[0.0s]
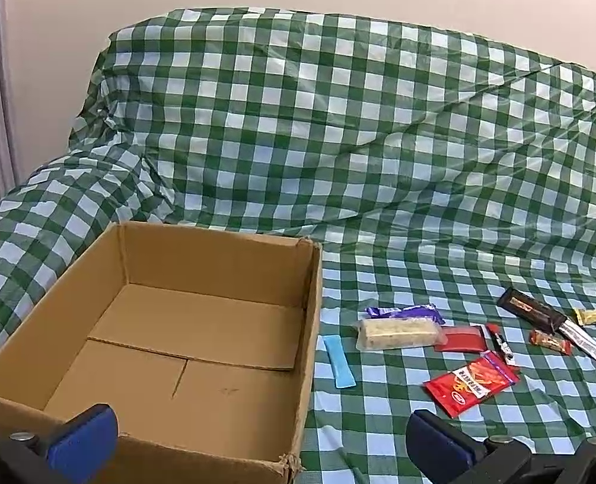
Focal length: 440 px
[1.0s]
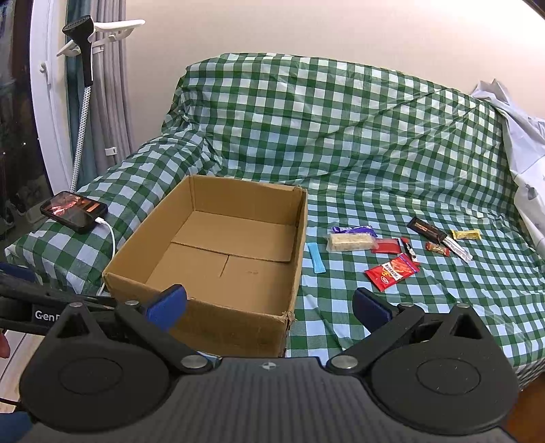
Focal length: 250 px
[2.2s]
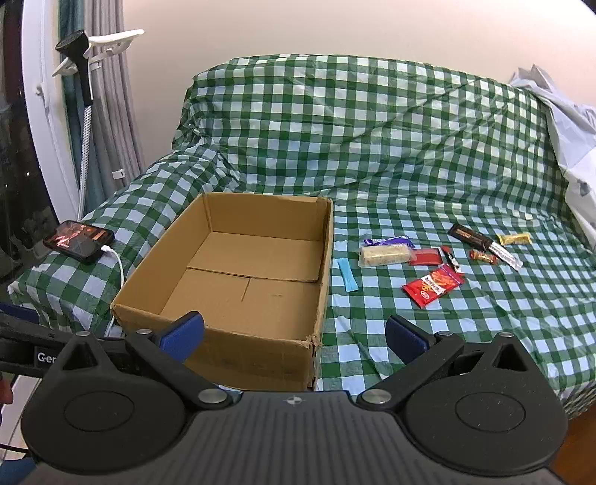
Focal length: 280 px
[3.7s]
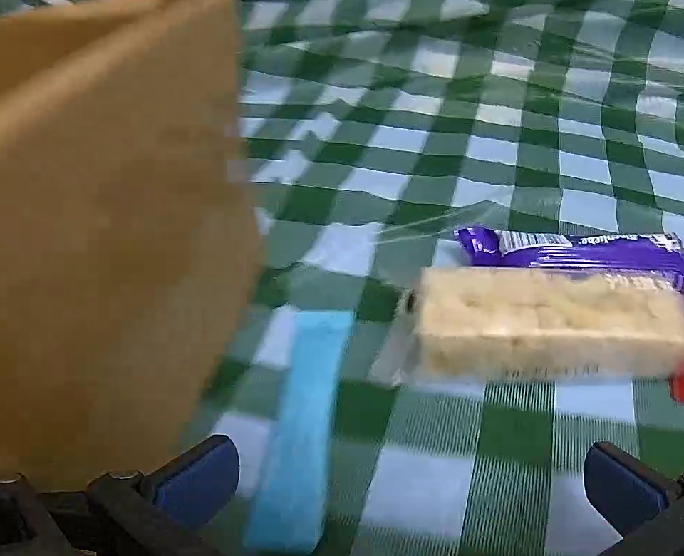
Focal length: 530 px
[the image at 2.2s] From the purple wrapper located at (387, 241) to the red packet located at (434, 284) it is 151 millimeters.
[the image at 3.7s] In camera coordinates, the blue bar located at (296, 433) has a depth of 182 millimeters.
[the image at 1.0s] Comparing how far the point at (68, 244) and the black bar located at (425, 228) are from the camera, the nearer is the point at (68, 244).
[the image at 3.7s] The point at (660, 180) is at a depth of 289 millimeters.
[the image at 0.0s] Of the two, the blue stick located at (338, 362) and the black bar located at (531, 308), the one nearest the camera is the blue stick.
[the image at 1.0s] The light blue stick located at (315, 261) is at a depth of 550 millimeters.
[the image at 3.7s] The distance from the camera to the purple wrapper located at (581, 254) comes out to 212 millimeters.
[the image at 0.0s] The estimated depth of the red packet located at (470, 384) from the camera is 517 millimeters.
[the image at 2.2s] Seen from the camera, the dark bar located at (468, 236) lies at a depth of 606 millimeters.
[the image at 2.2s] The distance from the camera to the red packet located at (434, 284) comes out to 504 millimeters.
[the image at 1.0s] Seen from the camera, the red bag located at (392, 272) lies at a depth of 515 millimeters.
